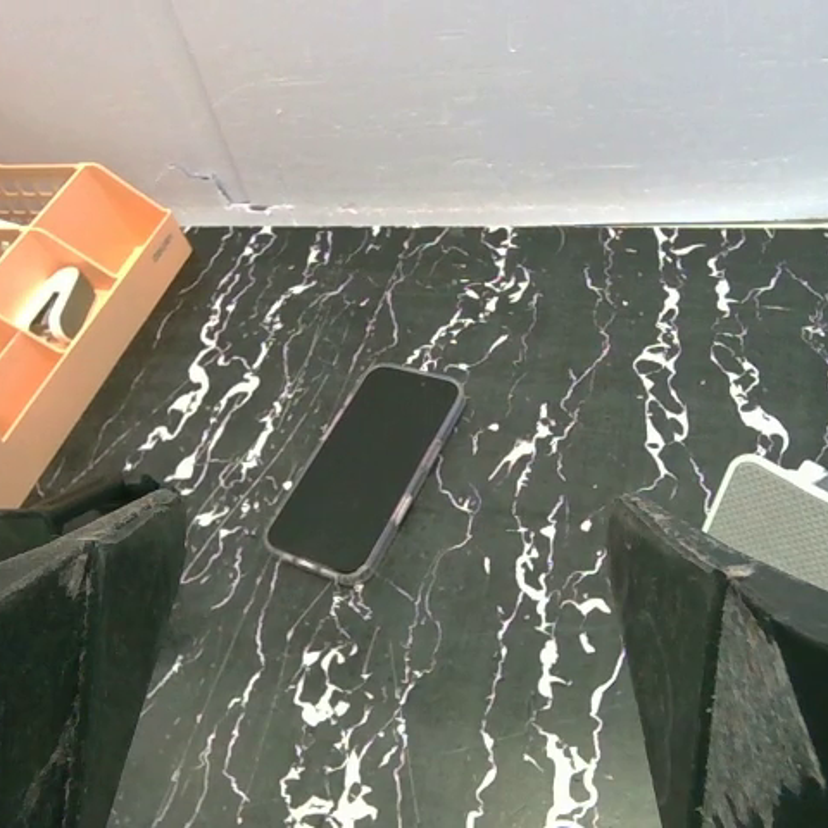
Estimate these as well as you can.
The dark phone at (364,468) is located 31.5 centimeters from the end effector's fingertips.
In this image, the white phone stand at (802,526) sits on the gripper's right.
The approach-axis offset between the TCP and the white phone stand at (802,526) is 7.9 centimeters.
